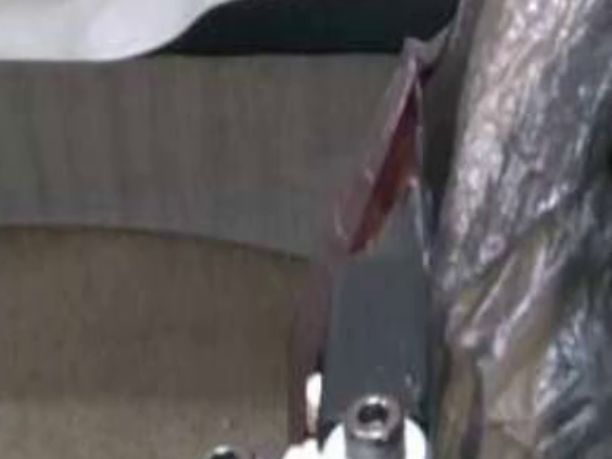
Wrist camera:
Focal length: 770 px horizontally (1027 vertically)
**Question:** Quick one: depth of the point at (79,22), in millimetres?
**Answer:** About 316mm

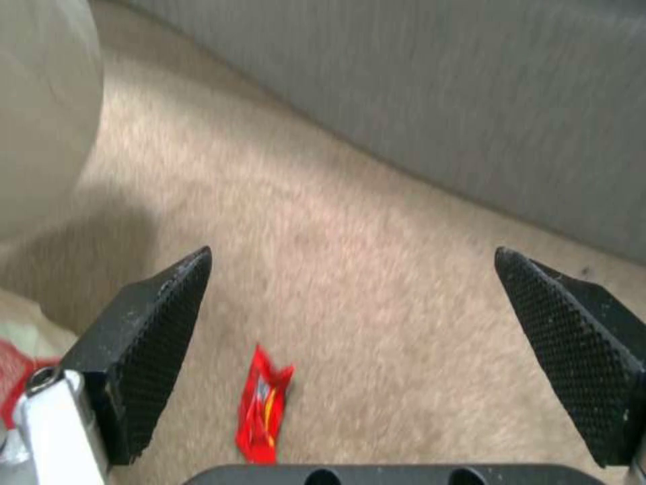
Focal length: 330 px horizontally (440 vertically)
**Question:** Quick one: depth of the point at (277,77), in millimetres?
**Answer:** About 474mm

